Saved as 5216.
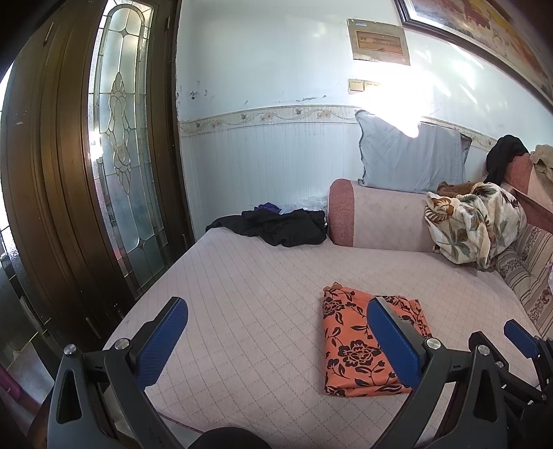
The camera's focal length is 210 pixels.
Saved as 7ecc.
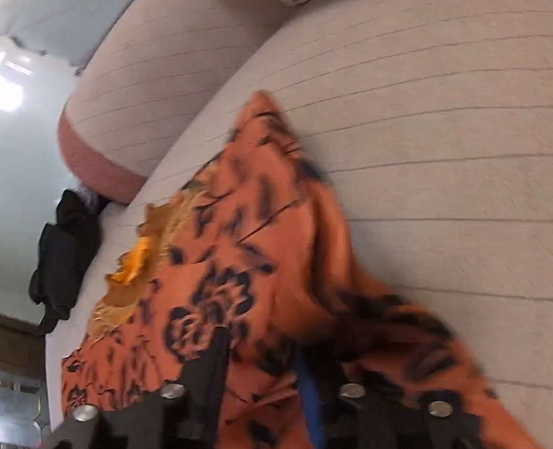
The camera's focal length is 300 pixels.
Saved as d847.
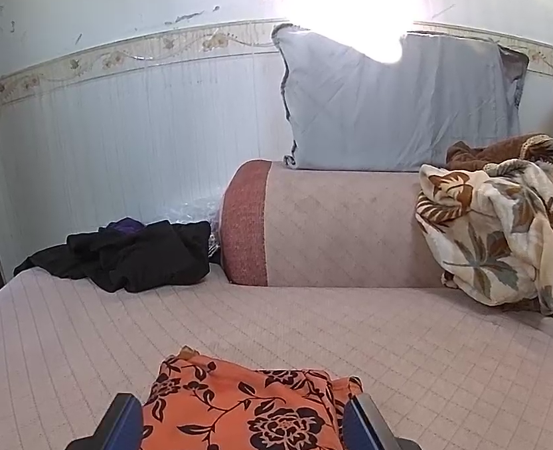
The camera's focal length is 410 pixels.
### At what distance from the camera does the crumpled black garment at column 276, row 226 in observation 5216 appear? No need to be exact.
The camera is 81 centimeters from the crumpled black garment at column 276, row 226 in observation 5216.

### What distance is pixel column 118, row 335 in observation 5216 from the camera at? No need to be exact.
The depth is 40 centimeters.

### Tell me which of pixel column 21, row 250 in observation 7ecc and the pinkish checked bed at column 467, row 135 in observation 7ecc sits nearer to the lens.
I'd say the pinkish checked bed at column 467, row 135 in observation 7ecc.

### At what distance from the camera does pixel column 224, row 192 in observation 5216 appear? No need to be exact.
It's 123 centimeters away.

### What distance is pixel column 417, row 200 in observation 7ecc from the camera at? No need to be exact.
It's 12 centimeters away.

